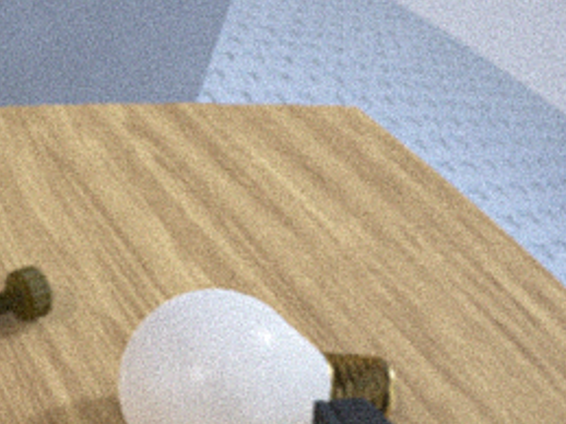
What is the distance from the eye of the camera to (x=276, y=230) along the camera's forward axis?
35.8cm

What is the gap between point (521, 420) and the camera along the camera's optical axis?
0.309 metres

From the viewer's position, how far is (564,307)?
1.370 feet

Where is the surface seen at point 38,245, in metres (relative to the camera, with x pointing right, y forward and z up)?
(-0.098, 0.279, -0.013)

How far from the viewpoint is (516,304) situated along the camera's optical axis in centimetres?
39.4

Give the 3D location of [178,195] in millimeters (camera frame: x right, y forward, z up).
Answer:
(-51, 351, 8)

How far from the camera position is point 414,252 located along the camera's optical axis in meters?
0.396

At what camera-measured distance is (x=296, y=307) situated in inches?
12.30

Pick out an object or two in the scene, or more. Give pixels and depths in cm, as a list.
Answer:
- bolt (18,300): 23.3 cm
- bulb (232,383): 18.8 cm

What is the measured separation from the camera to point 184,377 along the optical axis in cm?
18.7

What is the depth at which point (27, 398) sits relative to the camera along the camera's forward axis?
0.215 m
